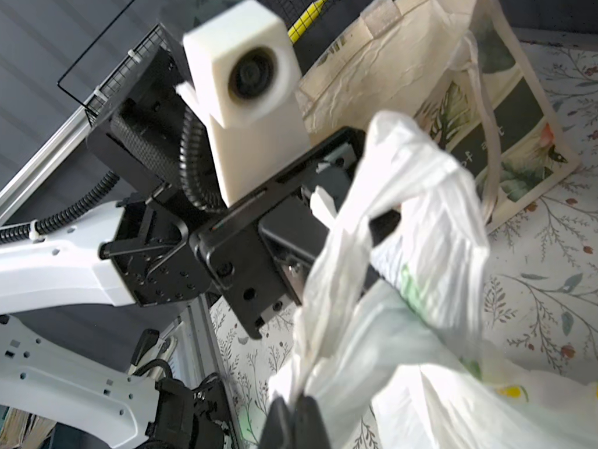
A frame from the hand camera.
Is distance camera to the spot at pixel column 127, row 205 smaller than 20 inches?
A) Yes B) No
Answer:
A
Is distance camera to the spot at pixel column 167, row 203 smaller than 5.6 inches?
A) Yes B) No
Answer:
B
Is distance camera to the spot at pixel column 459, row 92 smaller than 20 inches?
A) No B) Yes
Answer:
B
